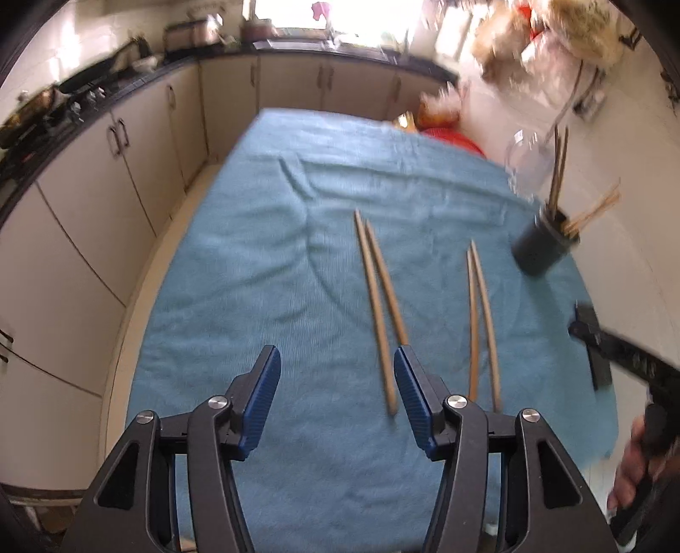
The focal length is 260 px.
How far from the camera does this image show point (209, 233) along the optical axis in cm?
26.7

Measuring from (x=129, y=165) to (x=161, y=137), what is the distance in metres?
0.271

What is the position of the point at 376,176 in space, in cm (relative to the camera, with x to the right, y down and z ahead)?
(6.0, -16.7, 38.4)

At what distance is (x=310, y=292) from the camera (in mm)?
252

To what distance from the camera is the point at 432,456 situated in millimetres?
64

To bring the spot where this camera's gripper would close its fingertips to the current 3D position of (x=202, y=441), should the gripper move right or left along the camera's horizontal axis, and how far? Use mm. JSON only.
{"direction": "left", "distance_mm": 38}

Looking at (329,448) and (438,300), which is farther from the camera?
(438,300)

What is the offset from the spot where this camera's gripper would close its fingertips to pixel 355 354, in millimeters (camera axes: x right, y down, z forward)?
(16, 28, 95)

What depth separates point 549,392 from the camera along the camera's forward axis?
226mm

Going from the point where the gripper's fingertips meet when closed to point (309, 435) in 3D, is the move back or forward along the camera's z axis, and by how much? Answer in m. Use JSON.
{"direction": "forward", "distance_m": 0.049}

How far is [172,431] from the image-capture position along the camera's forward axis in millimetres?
63

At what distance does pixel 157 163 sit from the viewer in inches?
35.53

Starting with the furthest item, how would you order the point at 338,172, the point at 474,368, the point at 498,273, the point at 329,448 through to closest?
the point at 338,172 > the point at 498,273 > the point at 474,368 > the point at 329,448

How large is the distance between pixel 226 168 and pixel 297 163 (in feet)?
0.358

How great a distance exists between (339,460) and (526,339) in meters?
0.267

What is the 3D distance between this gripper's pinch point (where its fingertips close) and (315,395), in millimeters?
91

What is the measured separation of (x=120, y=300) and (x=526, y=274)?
4.149ft

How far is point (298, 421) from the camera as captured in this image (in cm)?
18.4

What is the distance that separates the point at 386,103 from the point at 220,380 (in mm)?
1529

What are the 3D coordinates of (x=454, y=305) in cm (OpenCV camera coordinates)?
(13.1, 2.5, 27.5)

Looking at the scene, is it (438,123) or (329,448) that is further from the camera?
(438,123)

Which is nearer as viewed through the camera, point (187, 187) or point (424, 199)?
point (424, 199)

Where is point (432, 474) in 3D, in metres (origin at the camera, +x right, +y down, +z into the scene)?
(0.080, 0.163, 0.167)

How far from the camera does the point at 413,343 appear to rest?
0.791ft

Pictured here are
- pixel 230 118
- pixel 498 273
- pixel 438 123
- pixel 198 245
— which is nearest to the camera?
pixel 198 245

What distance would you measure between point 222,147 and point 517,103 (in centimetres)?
164.5

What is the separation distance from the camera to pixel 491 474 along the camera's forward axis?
167mm
